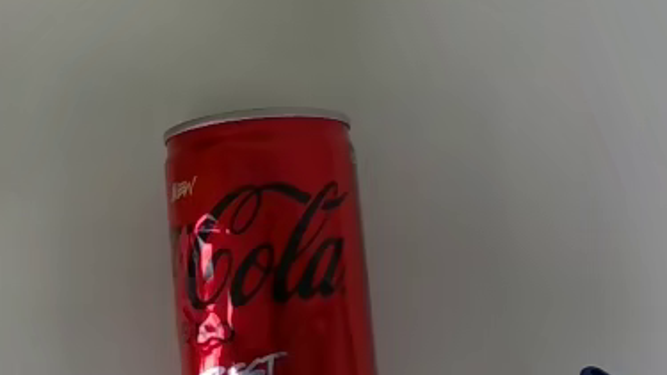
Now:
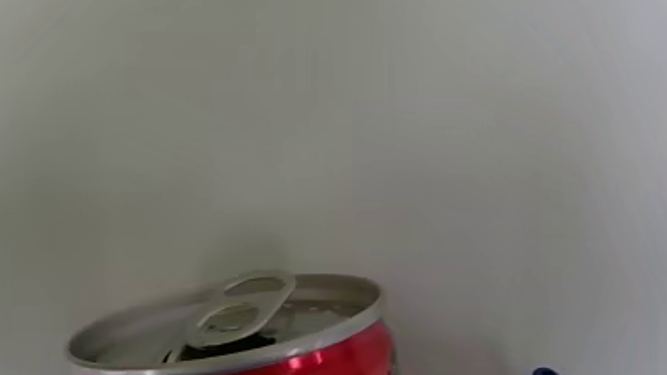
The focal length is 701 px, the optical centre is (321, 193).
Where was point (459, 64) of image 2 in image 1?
[412, 23]
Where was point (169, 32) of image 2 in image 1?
out of view
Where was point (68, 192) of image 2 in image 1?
[163, 89]
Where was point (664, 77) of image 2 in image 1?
[543, 36]
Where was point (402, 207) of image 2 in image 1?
[373, 108]
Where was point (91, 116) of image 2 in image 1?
[181, 43]
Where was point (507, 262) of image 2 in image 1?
[441, 147]
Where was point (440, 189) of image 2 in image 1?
[398, 98]
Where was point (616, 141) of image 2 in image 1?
[512, 74]
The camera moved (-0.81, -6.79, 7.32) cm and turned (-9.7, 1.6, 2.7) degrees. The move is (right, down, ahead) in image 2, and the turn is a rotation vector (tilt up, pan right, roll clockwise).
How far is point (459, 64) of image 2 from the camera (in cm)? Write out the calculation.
Same point in image 1: (412, 23)
Lens distortion: small
Corrected for the turn = (412, 23) rotated by (9.7, -1.6, -2.7) degrees = (385, -113)
Parallax in y = -113 - 64 = -177 px
Pixels from centre = -113 - 193 = -306 px
Depth = (focal length * move down - pixels from centre * move ahead) / parallax = (701 * (-6.79) - (-306) * 7.32) / (-177) = (-4759.79 - (-2239.92)) / (-177) = -2519.87 / (-177) = 14.2 cm
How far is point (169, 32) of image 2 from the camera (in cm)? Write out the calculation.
Same point in image 1: out of view, so can't triangulate
Depth by eye ~ 13.9 cm
